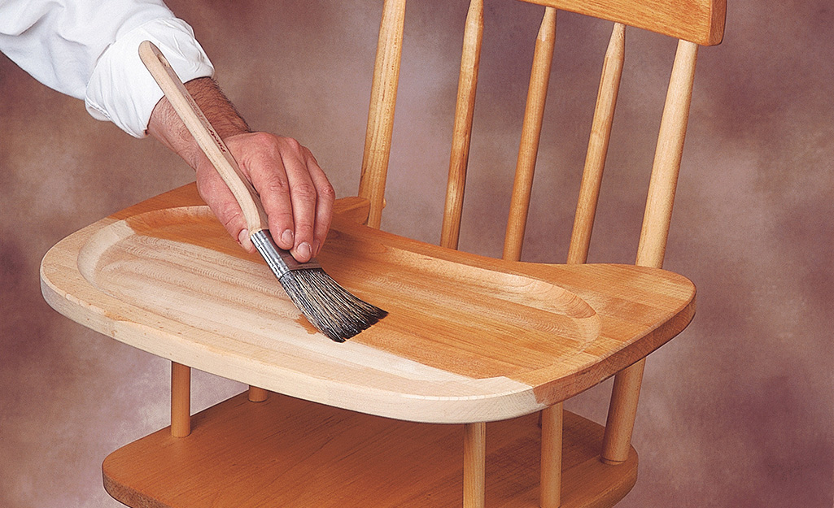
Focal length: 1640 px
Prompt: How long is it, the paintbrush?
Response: 0.24 metres.

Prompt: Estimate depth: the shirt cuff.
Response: 1.25 metres.

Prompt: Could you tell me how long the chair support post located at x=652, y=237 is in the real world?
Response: 0.31 metres.

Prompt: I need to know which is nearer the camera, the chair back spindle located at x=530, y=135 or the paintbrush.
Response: The paintbrush.

